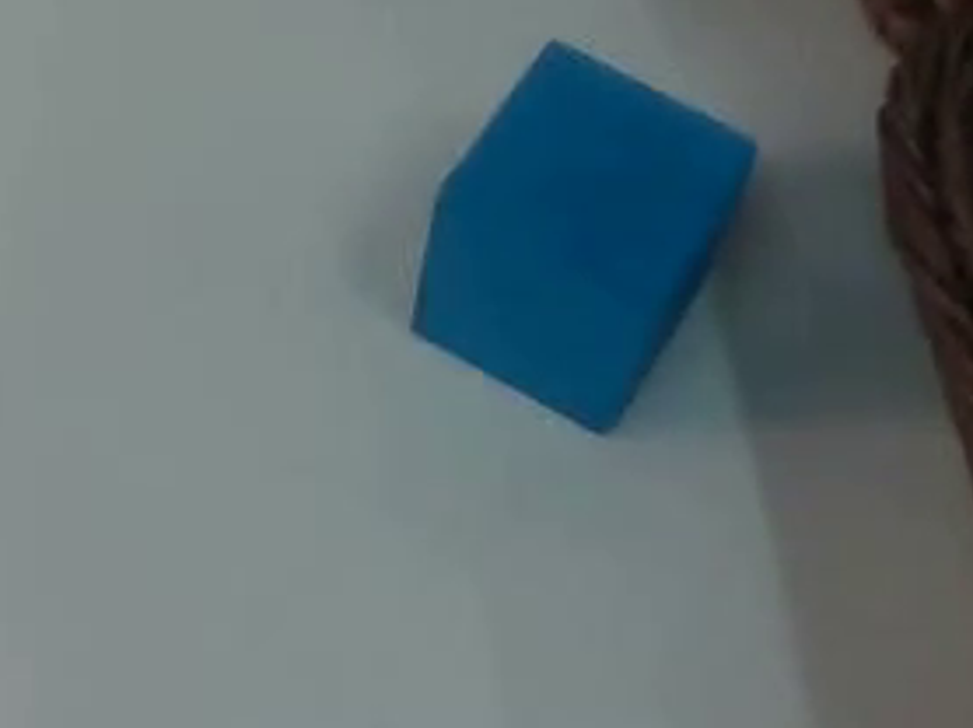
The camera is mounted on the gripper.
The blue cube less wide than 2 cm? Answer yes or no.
no
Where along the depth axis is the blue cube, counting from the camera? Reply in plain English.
41.9 cm.
